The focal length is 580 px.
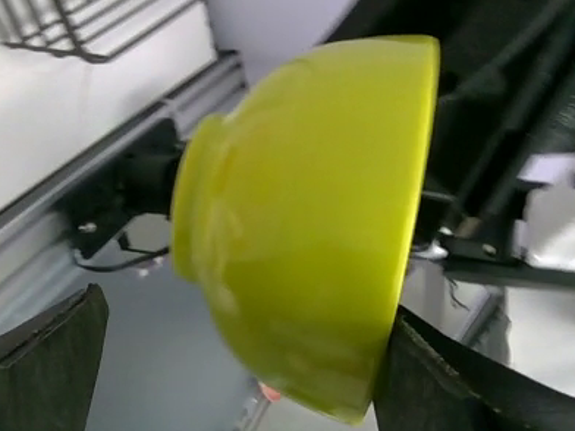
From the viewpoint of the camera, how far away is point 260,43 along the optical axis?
796mm

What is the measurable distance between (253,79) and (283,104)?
720 millimetres

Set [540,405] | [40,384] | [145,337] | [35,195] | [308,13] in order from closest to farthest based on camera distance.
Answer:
1. [540,405]
2. [40,384]
3. [35,195]
4. [145,337]
5. [308,13]

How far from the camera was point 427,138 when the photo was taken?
122 millimetres

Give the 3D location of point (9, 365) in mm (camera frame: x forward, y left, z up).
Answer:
(91, 46, -25)

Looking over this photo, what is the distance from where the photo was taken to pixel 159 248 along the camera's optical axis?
0.671 meters

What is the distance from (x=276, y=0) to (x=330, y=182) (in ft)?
2.254

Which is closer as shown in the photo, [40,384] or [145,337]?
[40,384]

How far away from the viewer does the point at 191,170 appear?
15.5 centimetres

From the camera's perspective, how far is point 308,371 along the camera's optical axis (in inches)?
5.16

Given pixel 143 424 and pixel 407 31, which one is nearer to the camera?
pixel 407 31

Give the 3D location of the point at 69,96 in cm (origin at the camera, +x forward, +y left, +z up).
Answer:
(53.6, 20.7, 11.3)

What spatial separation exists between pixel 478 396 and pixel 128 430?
0.643 metres

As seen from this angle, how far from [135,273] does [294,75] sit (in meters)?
0.537

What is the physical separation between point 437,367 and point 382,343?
1.11 inches

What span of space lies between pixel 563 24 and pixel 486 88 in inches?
1.06

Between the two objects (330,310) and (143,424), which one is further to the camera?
(143,424)

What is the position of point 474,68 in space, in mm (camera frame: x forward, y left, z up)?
(175, -55, 44)

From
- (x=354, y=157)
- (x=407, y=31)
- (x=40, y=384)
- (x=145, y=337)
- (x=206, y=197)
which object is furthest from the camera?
(x=145, y=337)

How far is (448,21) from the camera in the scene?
205 mm

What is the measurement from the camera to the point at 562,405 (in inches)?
3.07

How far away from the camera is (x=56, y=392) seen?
0.366 ft

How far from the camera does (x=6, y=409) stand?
0.292 ft
